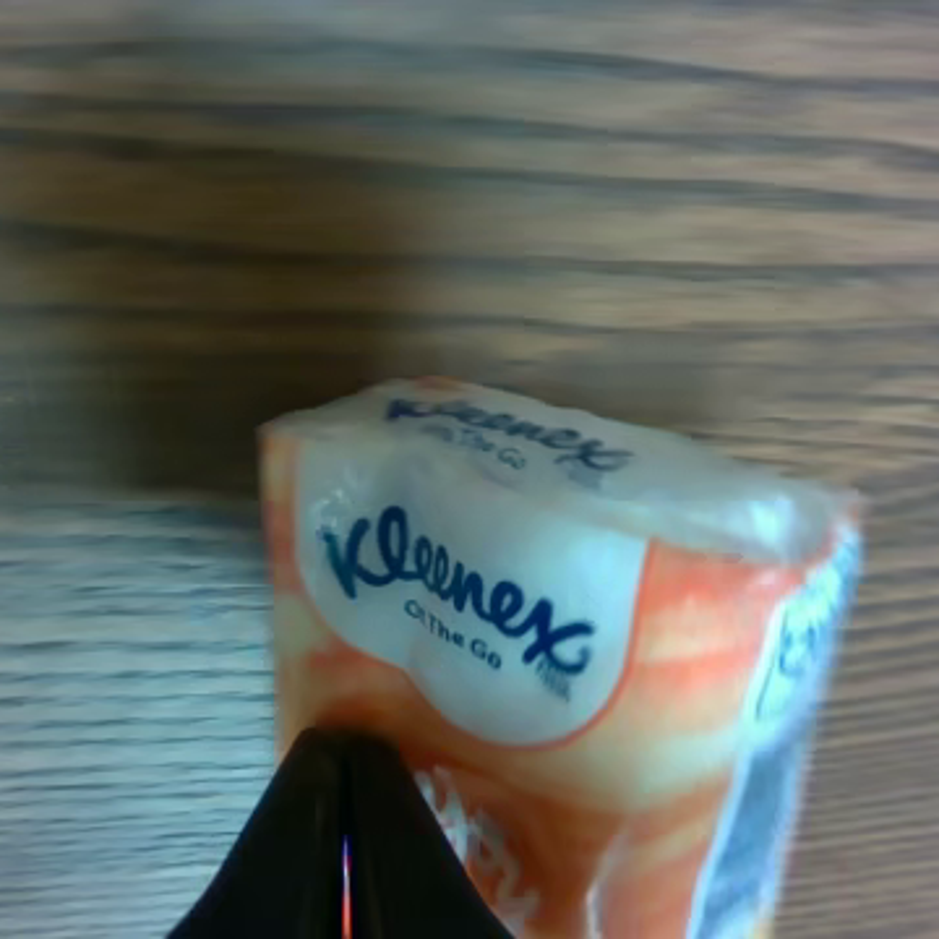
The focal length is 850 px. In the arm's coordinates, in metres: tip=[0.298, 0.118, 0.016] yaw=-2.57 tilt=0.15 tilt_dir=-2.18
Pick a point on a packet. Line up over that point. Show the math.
Packet: at (562, 585)
Where the gripper would land: (326, 660)
Gap right in the picture ≈ 0.019 m
Gap up in the picture ≈ 0.027 m
Picture right, in the arm's axes = (cos(yaw), sin(yaw)) = (cos(-2.57), sin(-2.57)) = (-0.841, -0.541)
Picture up, in the arm's axes = (-sin(yaw), cos(yaw)) = (0.541, -0.841)
Move = gap right × picture right + gap up × picture up = 0.019 × (-0.841, -0.541) + 0.027 × (0.541, -0.841) = (-0.001, -0.033) m
Target = tip + move = (0.298, 0.118) + (-0.001, -0.033) = (0.297, 0.085) m
Length of the move = √((-0.001)² + (-0.033)²) = 0.033 m
Lined up before the move (within 0.02 m)? 0.033 ≥ 0.02, so no
